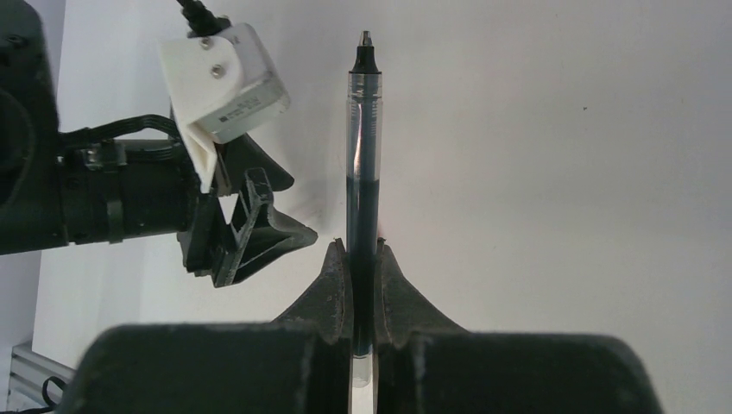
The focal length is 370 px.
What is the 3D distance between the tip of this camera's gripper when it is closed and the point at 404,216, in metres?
0.137

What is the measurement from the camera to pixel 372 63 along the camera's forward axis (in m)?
0.097

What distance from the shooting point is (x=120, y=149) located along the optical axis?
201 millimetres

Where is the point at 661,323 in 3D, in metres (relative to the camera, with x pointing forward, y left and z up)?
(0.201, -0.160, -0.063)

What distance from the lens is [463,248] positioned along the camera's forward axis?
259 mm

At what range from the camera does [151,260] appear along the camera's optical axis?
447 millimetres

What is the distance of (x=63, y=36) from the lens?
0.633 m

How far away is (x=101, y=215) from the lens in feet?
0.637

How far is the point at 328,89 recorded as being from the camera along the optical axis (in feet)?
1.085

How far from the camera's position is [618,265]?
0.699 ft

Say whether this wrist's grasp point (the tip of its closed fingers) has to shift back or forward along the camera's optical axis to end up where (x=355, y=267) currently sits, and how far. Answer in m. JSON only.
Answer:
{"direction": "back", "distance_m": 0.038}

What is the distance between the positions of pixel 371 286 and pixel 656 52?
22.9 cm

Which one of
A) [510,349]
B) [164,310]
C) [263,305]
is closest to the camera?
[510,349]

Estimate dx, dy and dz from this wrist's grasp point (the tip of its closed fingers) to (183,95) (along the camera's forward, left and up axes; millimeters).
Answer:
(17, 82, 67)

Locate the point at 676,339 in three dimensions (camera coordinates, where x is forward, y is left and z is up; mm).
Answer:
(198, -165, -71)

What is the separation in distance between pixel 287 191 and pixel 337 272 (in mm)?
250

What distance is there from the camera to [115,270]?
1.598 feet

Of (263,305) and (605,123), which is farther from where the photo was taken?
(263,305)

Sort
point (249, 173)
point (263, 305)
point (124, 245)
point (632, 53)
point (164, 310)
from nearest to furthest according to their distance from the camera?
1. point (249, 173)
2. point (632, 53)
3. point (263, 305)
4. point (164, 310)
5. point (124, 245)

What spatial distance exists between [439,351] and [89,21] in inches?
30.80

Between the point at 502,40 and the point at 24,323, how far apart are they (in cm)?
84.0

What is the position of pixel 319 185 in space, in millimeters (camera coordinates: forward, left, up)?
(326, 43, 19)

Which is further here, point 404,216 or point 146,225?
point 404,216

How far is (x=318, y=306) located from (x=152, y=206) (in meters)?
0.165

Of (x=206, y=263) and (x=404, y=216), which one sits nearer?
(x=206, y=263)

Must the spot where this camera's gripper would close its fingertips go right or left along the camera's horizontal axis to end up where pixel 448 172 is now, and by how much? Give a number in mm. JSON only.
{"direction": "right", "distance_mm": 59}

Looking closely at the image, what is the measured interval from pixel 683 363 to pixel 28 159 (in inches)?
13.64
